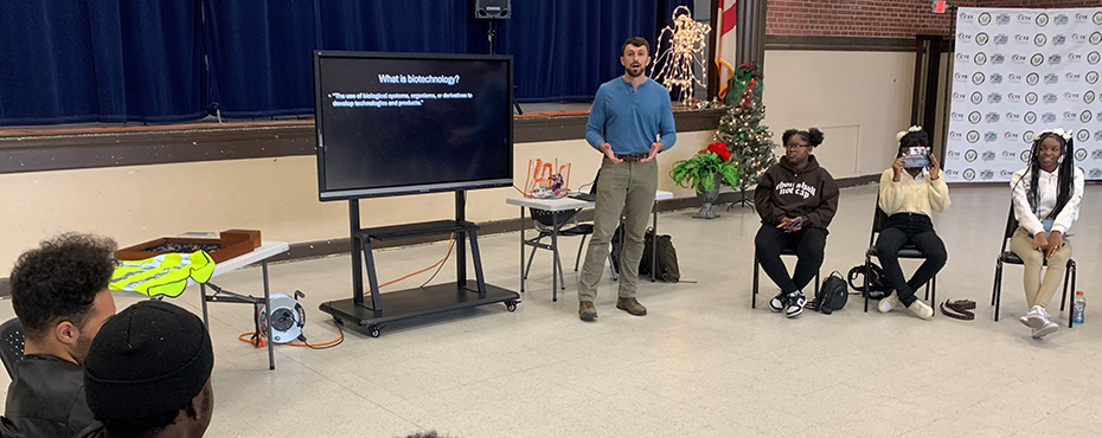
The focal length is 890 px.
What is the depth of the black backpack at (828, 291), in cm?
497.3
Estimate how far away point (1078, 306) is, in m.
4.78
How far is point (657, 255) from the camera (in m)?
5.79
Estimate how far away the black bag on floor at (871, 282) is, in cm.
517.6
